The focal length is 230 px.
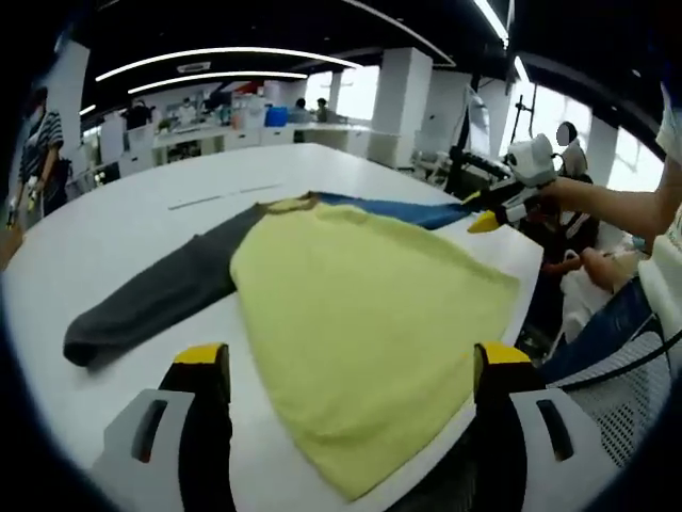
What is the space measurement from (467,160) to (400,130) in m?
3.550

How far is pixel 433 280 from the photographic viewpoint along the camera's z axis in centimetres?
29.3

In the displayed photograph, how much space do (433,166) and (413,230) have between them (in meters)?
2.948

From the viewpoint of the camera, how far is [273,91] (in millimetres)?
5025

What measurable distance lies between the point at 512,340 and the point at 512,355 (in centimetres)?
19.6

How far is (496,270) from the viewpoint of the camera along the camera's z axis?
0.324 meters

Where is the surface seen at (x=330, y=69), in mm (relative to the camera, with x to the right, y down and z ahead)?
(-541, -4984, 4745)

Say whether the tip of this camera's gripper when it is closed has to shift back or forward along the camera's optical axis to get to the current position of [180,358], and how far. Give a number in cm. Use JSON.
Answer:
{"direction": "back", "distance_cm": 5.5}

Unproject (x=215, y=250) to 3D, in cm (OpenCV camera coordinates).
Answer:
(-19.1, -0.2, 28.1)

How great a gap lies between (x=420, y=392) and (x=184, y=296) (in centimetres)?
26.3

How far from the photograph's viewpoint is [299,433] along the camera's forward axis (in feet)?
0.403

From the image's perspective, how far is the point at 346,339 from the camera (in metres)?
0.203

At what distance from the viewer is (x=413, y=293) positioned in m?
0.267

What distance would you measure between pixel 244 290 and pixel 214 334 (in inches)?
2.53

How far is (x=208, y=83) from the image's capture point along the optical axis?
3.838 m

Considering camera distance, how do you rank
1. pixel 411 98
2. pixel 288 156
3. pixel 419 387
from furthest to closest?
pixel 411 98 → pixel 288 156 → pixel 419 387

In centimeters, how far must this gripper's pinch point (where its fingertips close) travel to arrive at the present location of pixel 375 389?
7.8

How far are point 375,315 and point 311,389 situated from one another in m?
0.105

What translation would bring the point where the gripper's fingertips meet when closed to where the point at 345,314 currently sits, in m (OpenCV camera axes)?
(-0.002, 0.015, 0.105)

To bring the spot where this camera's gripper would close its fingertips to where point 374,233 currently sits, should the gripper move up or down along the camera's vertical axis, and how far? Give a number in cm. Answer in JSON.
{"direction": "up", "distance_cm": 8.1}

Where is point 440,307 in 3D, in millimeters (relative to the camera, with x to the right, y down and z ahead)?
(108, 67, 251)

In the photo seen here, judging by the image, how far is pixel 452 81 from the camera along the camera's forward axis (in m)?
3.364

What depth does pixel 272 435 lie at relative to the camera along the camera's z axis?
4.59 inches

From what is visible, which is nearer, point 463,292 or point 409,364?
point 409,364

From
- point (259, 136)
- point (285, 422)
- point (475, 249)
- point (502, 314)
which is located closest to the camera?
point (285, 422)

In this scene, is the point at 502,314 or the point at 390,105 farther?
the point at 390,105

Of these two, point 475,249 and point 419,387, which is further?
point 475,249
